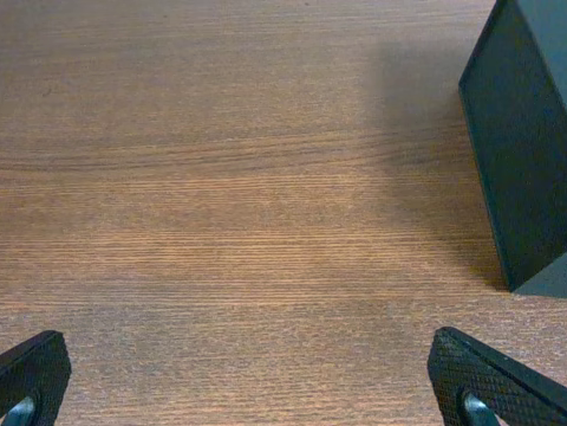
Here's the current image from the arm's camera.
As shown by the wrist cam, the gripper reaches the container at pixel x=546, y=154 in aim by moving up.
